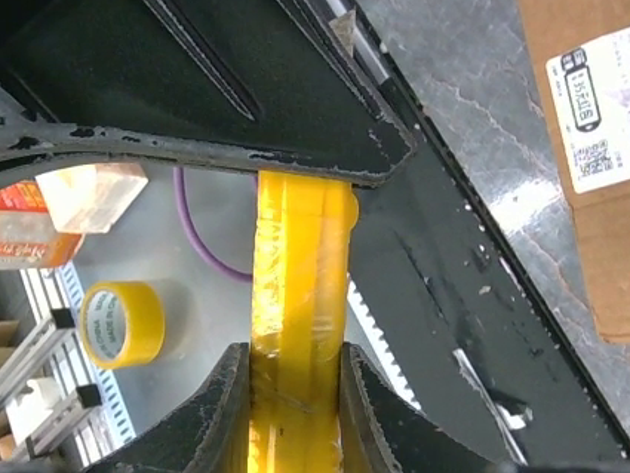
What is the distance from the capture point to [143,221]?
65.1cm

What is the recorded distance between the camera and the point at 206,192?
1.942 feet

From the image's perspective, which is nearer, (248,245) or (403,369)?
(403,369)

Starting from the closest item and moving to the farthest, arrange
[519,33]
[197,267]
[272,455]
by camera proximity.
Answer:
[272,455]
[519,33]
[197,267]

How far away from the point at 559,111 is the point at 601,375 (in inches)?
6.81

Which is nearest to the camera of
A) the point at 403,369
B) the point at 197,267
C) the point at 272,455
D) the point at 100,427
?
the point at 272,455

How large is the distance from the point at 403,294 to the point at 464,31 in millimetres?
199

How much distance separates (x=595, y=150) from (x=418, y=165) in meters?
0.158

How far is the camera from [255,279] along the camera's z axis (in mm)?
141

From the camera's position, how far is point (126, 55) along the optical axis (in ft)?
0.391

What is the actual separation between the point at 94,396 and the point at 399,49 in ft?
1.727

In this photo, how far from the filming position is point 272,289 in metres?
0.137

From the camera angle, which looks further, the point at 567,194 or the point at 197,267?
the point at 197,267

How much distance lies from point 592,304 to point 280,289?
233mm

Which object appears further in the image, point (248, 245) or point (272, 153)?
point (248, 245)

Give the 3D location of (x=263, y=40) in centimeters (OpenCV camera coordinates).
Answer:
(-1.1, -4.1, 12.4)

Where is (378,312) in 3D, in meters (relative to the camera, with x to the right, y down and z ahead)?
(0.051, 0.061, 0.464)

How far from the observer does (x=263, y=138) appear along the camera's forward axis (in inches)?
5.00

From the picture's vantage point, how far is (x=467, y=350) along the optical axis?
0.420 meters

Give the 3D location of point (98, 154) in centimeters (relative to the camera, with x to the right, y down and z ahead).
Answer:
(-4.9, -1.8, 13.0)

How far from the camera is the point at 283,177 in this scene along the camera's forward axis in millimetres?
137

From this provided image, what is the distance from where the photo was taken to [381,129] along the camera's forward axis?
0.434 feet

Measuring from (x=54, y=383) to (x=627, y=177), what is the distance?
0.706m
